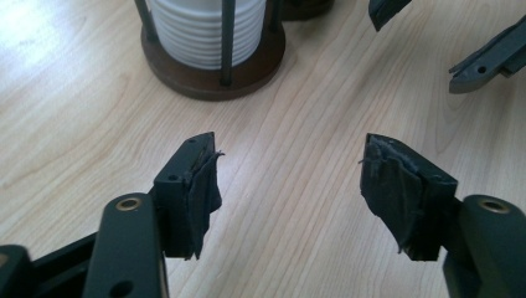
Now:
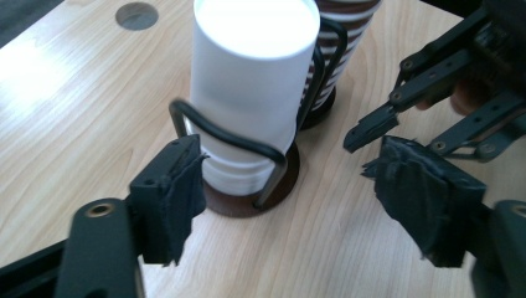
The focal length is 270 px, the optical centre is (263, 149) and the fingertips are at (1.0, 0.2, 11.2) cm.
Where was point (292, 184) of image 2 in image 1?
[272, 68]
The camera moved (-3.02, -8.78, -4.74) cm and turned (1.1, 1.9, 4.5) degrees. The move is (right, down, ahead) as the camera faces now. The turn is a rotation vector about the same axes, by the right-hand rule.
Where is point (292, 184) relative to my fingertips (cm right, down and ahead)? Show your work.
In image 1: (272, 68)
Lens distortion: small
With the camera's turn undone = (272, 68) rotated by (-1.1, -1.9, -4.5) degrees = (257, 74)
Disparity in y = 74 − 184 = -110 px
Pixels from centre = 74 − 149 = -75 px
Depth = (focal length × move down − pixels from centre × move ahead) / disparity = (270 × (-8.78) − (-75) × (-4.74)) / (-110) = (-2370.6 − 355.5) / (-110) = -2726.1 / (-110) = 24.8 cm
Right of the camera = (x − centre x) × depth / focal length = (292 − 263) × 24.8 / 270 = 2.7 cm
Down from the camera = (y − centre y) × depth / focal length = (184 − 149) × 24.8 / 270 = 3.2 cm
From the fingertips = (right, down, depth) − fingertips = (2.7, 3.2, 24.8) − (1.0, 0.2, 11.2) = (1.7, 3.0, 13.6) cm
Would the fingertips close on that exact spot? no
